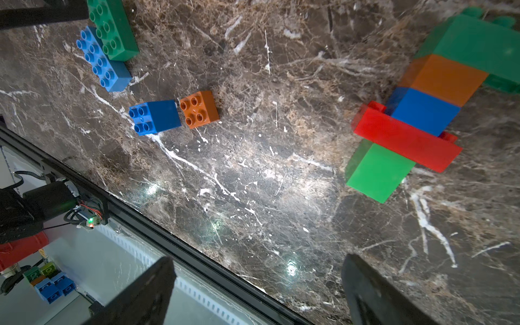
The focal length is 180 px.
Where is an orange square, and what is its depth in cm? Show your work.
Position in the image: (197, 105)
Endpoints: (184, 114), (214, 103)
Size in pixels = sqrt((214 - 184)^2 + (114 - 103)^2) = 32 px
Actual size ≈ 3.6 cm
Distance = focal length * actual size / size in pixels = 180 * 3.6 / 32 = 20.2 cm
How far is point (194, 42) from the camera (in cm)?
19.5
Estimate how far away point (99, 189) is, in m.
0.372
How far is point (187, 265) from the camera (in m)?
0.345
